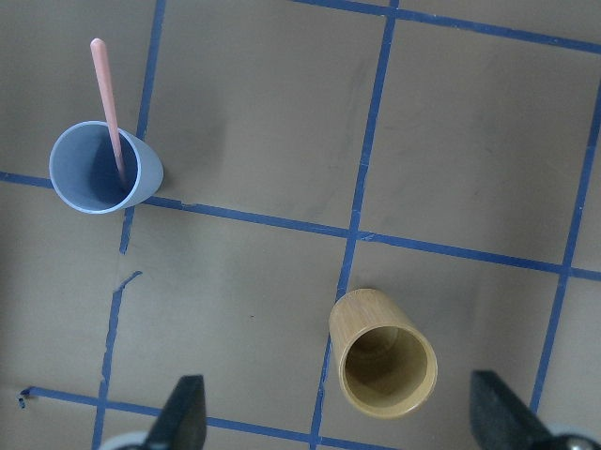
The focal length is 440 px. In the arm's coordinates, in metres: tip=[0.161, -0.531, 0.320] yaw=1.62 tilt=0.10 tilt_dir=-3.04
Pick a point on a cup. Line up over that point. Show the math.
Cup: pixel (100, 174)
Going straight down, the gripper lands at: (316, 273)
Offset right in the picture ≈ -0.219 m
Offset up in the picture ≈ 0.111 m
Picture right, in the arm's axes = (cos(yaw), sin(yaw)) = (cos(1.62), sin(1.62)) = (-0.049, 0.999)
Picture up, in the arm's axes = (-sin(yaw), cos(yaw)) = (-0.999, -0.049)
Move = offset right * picture right + offset up * picture up = -0.219 * (-0.049, 0.999) + 0.111 * (-0.999, -0.049) = (-0.100, -0.224) m
Target = tip + move = (0.161, -0.531) + (-0.100, -0.224) = (0.061, -0.755) m
Length of the move = sqrt((-0.100)^2 + (-0.224)^2) = 0.245 m
Lined up already (within 0.02 m)? 0.245 >= 0.02, so no
